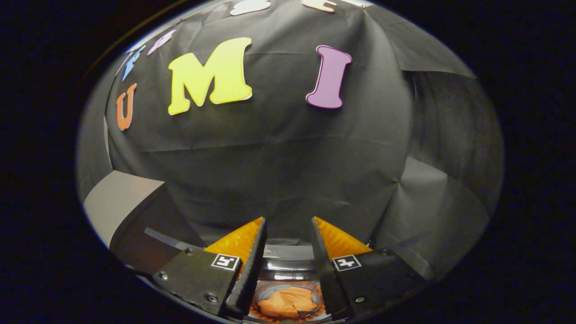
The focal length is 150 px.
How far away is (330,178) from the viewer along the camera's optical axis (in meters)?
0.482

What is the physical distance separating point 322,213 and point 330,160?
0.240 metres

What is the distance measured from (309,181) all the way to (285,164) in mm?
106

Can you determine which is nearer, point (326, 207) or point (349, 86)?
point (349, 86)

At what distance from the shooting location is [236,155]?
445 millimetres

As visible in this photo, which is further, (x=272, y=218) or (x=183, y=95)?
(x=272, y=218)

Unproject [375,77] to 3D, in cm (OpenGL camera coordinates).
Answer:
(25.9, 31.1, -31.3)

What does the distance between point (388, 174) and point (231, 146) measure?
54.0 centimetres

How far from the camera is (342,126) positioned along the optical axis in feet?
1.362

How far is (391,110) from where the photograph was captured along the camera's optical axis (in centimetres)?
35.2

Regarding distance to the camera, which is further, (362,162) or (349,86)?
(362,162)

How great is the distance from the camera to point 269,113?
396mm

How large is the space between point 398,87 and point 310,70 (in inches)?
11.45

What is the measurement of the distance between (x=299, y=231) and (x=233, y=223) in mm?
280

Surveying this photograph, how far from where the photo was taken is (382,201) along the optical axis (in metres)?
0.462

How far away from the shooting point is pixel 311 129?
0.424m

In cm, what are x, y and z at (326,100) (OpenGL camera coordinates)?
(9.9, 21.1, -37.3)

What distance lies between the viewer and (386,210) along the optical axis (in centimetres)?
46.9

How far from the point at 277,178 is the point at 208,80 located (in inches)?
17.45

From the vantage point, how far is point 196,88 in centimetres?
31.8

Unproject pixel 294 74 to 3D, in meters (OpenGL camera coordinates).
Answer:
(0.005, 0.290, -0.336)
